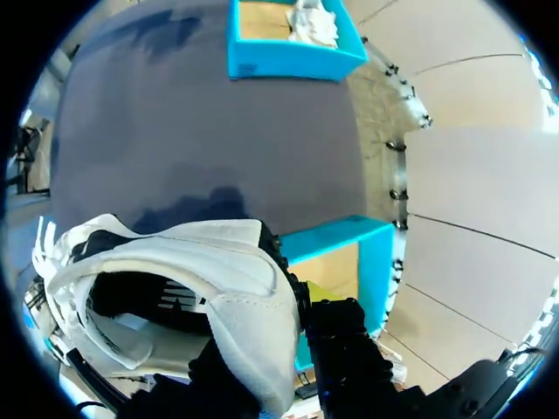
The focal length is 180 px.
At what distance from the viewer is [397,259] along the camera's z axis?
1.850 meters

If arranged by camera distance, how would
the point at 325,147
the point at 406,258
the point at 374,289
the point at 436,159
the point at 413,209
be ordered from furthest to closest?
the point at 406,258, the point at 413,209, the point at 436,159, the point at 374,289, the point at 325,147

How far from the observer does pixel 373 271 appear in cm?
47.8

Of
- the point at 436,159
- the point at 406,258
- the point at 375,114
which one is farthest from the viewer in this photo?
the point at 406,258

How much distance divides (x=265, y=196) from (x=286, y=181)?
0.201ft

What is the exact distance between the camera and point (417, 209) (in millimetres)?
1500

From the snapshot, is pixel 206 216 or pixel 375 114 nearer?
pixel 206 216

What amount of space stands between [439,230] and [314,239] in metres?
1.558

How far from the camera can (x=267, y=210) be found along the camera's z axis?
41.9cm

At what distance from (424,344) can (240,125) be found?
2584mm

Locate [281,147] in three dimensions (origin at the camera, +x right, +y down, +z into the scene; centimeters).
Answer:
(-2.3, -15.6, 40.4)

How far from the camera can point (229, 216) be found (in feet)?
1.276

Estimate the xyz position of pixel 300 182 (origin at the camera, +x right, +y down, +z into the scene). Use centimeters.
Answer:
(2.0, -7.6, 43.5)

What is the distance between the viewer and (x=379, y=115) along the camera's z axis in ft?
4.722

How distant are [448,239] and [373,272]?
4.375 feet

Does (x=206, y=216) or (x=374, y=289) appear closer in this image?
(x=206, y=216)

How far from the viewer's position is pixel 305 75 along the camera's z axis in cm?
37.3

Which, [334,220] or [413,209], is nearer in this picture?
[334,220]

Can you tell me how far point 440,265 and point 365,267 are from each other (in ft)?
4.715

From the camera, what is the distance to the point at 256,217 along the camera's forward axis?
0.412 meters

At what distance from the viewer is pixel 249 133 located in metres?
0.371

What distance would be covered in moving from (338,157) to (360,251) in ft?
0.929

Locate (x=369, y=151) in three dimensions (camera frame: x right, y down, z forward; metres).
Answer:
(0.688, -0.558, 1.453)
